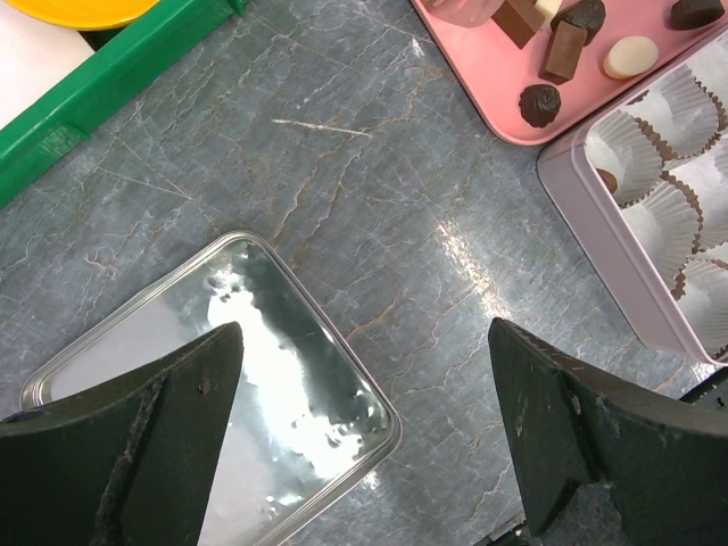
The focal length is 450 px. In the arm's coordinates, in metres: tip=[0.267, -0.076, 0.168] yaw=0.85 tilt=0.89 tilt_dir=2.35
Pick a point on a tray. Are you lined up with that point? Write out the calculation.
Tray: at (312, 425)
Going straight down, the gripper lands at: (347, 304)
Gap right in the image ≈ -0.024 m
Gap up in the image ≈ -0.083 m
Image right, in the arm's axes = (cos(yaw), sin(yaw)) = (cos(0.85), sin(0.85)) = (0.660, 0.751)
Image up, in the arm's axes = (-sin(yaw), cos(yaw)) = (-0.751, 0.660)
Move = gap right * image right + gap up * image up = -0.024 * (0.660, 0.751) + (-0.083) * (-0.751, 0.660) = (0.046, -0.073) m
Target = tip + move = (0.267, -0.076) + (0.046, -0.073) = (0.313, -0.149) m
Distance to move = sqrt(0.046^2 + (-0.073)^2) = 0.086 m
Lined up (within 0.02 m)? 0.086 >= 0.02, so no
